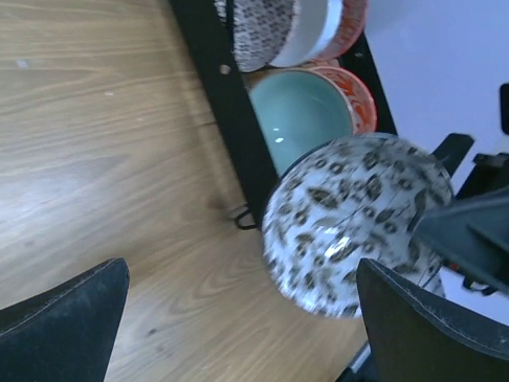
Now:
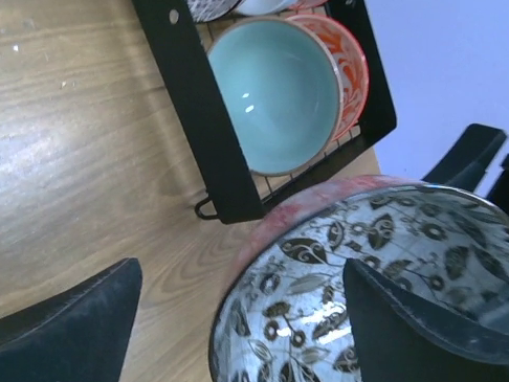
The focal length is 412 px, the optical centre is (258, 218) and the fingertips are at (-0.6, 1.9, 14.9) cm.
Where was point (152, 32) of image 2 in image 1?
[207, 80]
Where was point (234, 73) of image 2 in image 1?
[267, 111]
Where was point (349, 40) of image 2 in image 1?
[359, 85]
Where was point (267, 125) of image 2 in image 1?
[294, 151]
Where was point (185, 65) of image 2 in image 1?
[232, 104]
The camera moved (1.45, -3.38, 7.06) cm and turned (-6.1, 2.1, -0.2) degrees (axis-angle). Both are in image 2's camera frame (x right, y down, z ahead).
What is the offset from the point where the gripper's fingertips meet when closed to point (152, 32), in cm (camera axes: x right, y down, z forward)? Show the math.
In image 1: (207, 80)
Lens distortion: small
With the camera's turn undone = (207, 80) rotated by (6.1, -2.1, 0.2) degrees = (190, 28)
Disparity in x = 190 - 152 = 38 px
Pixels from centre = 190 - 258 = -68 px
Depth = (focal length × move right - pixels from centre × move ahead) / disparity = (412 × 1.45 - (-68) × 7.06) / 38 = (597.4 - (-480.08)) / 38 = 1077.48 / 38 = 28.4 cm
Right of the camera = (x - centre x) × depth / focal length = (152 - 258) × 28.4 / 412 = -7.3 cm
Down from the camera = (y - centre y) × depth / focal length = (32 - 218) × 28.4 / 412 = -12.8 cm
From the fingertips = (right, down, depth) - fingertips = (-7.3, -12.8, 28.4) - (-0.6, 1.9, 14.9) = (-6.7, -14.7, 13.5) cm
Would the fingertips close on that exact spot? no
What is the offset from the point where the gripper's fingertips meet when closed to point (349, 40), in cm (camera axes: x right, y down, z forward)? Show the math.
In image 1: (359, 85)
Lens distortion: small
With the camera's turn undone = (359, 85) rotated by (6.1, -2.1, 0.2) degrees = (347, 36)
Disparity in y = 36 - 40 = -4 px, too small to triangulate
Depth ≈ 33.2 cm
Right of the camera ≈ 7.4 cm
Down from the camera ≈ -14.5 cm
From the fingertips = (right, down, depth) - fingertips = (7.4, -14.5, 33.2) - (-0.6, 1.9, 14.9) = (8.0, -16.4, 18.3) cm
Would the fingertips close on that exact spot? no
